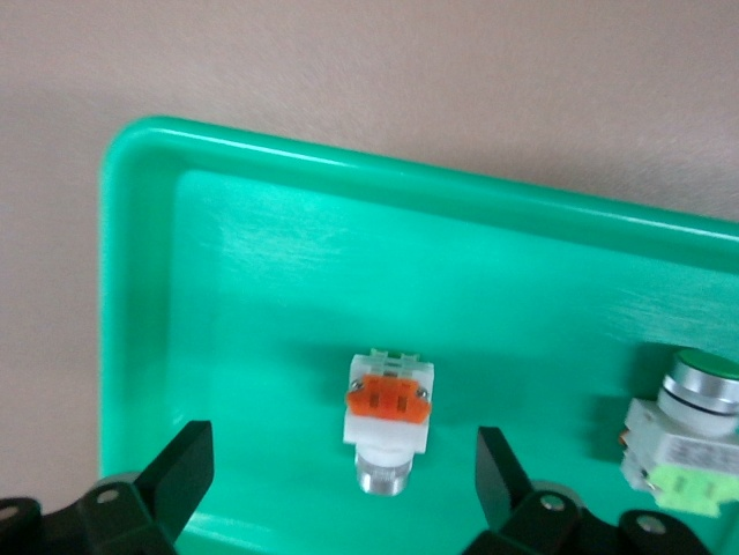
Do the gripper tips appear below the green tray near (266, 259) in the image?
Yes.
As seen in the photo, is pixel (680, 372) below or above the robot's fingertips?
Above.
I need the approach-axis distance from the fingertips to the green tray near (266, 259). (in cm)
About 5.5 cm.
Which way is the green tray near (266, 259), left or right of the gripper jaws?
Left.
